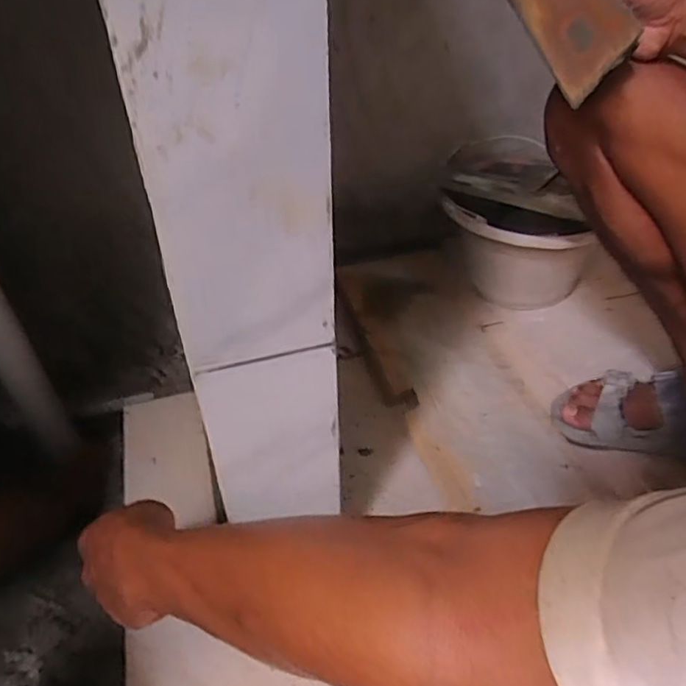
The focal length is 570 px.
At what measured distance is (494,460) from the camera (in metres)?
0.652

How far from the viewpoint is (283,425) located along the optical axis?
0.448 metres

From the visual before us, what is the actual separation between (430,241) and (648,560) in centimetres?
87.6

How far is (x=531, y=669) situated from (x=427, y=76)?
82.4cm

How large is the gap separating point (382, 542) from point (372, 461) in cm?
42.6

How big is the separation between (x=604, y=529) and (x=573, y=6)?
0.407 m

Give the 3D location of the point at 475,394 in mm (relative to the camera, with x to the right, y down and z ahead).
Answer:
(168, 64, 724)

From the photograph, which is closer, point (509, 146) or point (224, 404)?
point (224, 404)

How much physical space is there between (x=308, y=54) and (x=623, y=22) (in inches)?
10.68

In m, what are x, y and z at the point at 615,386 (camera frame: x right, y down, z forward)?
(0.332, 0.052, 0.689)

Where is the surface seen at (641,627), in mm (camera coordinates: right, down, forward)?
(86, 82, 169)

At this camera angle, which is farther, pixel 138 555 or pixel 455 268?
pixel 455 268

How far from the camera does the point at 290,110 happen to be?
288 millimetres

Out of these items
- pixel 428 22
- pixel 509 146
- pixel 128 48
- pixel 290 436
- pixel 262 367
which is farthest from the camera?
pixel 509 146

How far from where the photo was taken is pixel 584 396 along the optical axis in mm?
709

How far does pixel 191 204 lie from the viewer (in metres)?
0.310

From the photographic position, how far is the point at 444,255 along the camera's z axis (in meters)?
0.995

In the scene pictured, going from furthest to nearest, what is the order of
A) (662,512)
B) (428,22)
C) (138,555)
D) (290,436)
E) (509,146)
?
(509,146), (428,22), (290,436), (138,555), (662,512)

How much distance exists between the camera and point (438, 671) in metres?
0.210

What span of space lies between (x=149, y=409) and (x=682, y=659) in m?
0.669

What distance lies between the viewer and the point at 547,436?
0.682m

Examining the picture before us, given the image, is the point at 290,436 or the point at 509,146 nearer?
the point at 290,436

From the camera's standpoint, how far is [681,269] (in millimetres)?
546
